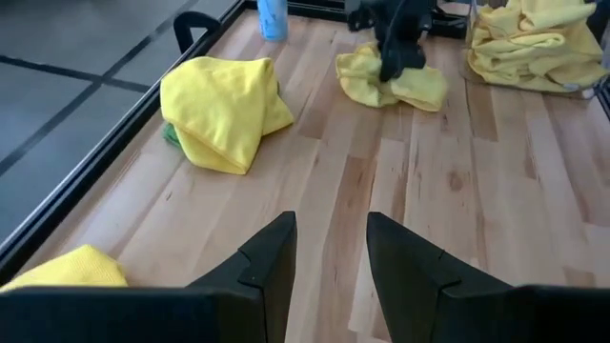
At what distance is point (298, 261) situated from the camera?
35.3 centimetres

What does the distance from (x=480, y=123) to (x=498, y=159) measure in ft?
0.256

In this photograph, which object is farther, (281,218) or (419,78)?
(419,78)

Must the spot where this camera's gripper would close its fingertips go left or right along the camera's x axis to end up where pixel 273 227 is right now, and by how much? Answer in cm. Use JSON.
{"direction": "left", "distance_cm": 2.0}

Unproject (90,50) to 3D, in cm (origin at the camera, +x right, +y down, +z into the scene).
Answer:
(-157.0, -89.2, 220.9)

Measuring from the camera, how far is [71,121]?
175.0 centimetres

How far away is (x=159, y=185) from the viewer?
41.4 centimetres

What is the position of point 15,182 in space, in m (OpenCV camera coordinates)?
(-1.416, 0.040, 1.485)

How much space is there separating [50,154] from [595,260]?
2092 mm

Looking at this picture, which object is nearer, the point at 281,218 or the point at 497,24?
the point at 281,218

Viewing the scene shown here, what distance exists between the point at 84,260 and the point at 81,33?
9.241 ft

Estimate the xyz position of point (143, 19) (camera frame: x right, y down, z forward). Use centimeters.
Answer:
(-134.2, -126.9, 250.6)

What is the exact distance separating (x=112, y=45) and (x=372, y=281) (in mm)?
2663

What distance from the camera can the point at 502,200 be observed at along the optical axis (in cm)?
40.8

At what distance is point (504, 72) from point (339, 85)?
11.54 inches

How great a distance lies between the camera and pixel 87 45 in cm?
225.5

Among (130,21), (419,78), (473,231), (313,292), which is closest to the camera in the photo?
(313,292)

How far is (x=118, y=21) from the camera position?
248.4cm

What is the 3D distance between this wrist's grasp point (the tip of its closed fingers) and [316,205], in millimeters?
291

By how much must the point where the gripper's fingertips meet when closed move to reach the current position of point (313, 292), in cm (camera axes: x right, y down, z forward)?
(-0.4, 10.8, 22.2)

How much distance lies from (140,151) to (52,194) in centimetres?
11.8

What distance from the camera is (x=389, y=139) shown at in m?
0.475

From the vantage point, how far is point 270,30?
2.061 ft

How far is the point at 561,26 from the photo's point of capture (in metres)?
0.479

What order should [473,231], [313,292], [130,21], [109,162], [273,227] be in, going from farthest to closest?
[130,21]
[109,162]
[473,231]
[313,292]
[273,227]

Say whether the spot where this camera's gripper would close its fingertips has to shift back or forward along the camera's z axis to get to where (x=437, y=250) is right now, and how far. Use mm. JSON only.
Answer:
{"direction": "back", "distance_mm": 32}

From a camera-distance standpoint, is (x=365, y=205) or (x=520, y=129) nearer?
(x=365, y=205)
